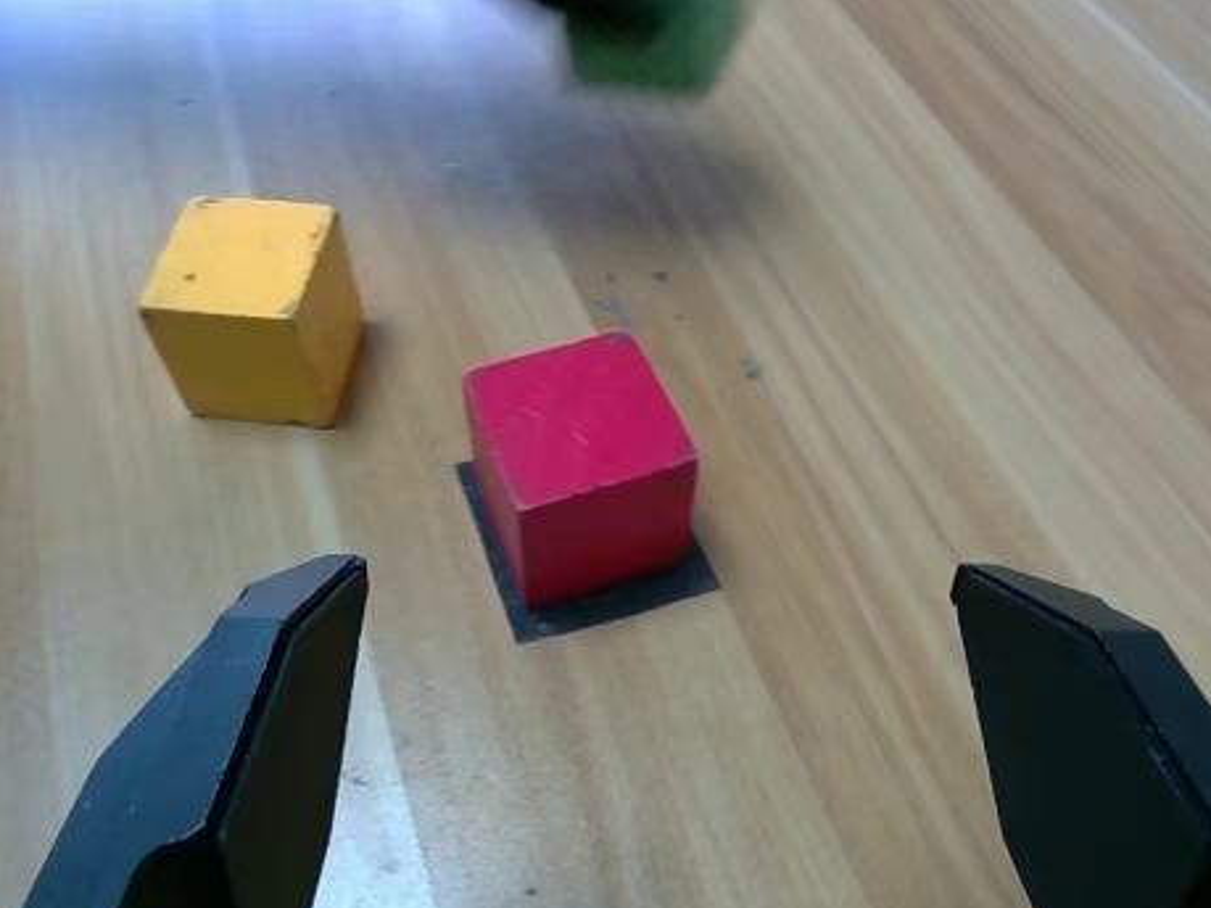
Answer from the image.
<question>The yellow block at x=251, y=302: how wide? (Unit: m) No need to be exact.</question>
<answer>0.05</answer>
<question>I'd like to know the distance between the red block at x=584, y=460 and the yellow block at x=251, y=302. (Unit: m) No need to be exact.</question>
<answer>0.09</answer>
